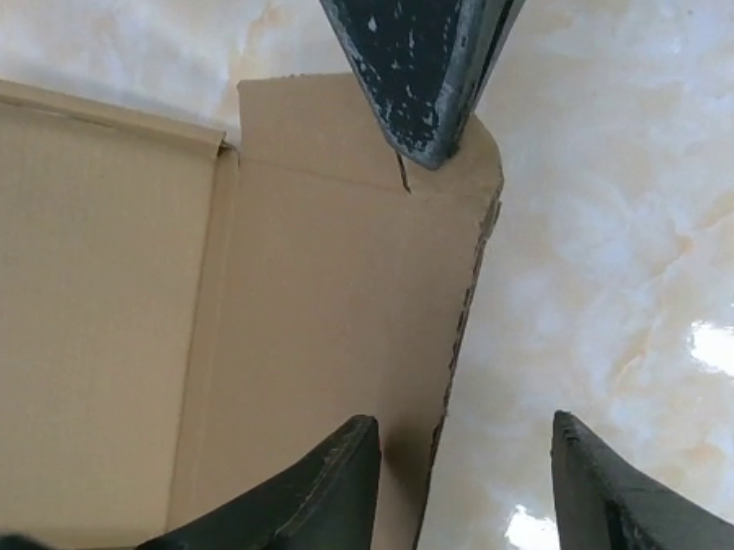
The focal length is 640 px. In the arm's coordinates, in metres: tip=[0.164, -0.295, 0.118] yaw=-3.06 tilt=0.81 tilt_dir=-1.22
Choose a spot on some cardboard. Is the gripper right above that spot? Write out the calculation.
Cardboard: at (92, 315)
Going straight down, the gripper lands at: (538, 371)
Offset right in the image ~ -0.183 m
Offset up in the image ~ 0.022 m
Image right, in the arm's axes = (cos(yaw), sin(yaw)) = (cos(-3.06), sin(-3.06)) = (-0.997, -0.082)
Image up, in the arm's axes = (-sin(yaw), cos(yaw)) = (0.082, -0.997)
Move = offset right * image right + offset up * image up = -0.183 * (-0.997, -0.082) + 0.022 * (0.082, -0.997) = (0.184, -0.007) m
Target = tip + move = (0.164, -0.295) + (0.184, -0.007) = (0.348, -0.302) m
Length of the move = sqrt(0.184**2 + (-0.007)**2) = 0.184 m
Lined up (within 0.02 m)? 0.184 >= 0.02, so no
